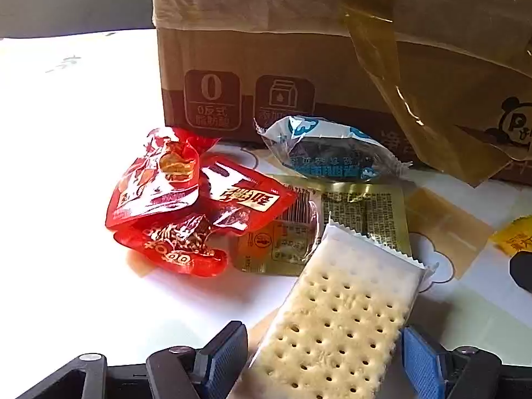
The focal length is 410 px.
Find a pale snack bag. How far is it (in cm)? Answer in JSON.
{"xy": [310, 384], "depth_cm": 13.2}
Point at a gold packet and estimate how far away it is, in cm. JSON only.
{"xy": [368, 208], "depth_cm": 22.7}
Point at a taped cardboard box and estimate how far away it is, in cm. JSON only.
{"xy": [465, 15], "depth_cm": 18.9}
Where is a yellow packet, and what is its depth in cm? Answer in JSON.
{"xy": [529, 233], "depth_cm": 22.3}
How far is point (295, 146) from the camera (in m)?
0.203
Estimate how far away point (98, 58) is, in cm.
34.6
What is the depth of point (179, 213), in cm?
19.6
